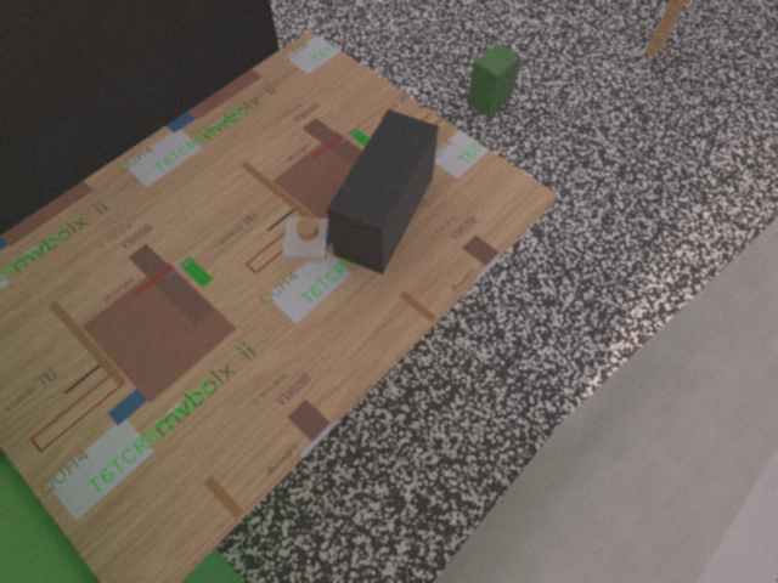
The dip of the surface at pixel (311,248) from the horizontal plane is 0°.
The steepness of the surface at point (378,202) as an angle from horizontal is 0°.
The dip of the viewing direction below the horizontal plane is 62°.
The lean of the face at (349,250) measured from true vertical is 0°.
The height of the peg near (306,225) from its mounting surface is 19 millimetres.
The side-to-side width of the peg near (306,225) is 33 millimetres.
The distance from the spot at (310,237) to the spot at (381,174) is 156 millimetres.
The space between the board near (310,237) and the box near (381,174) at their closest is 13 millimetres.
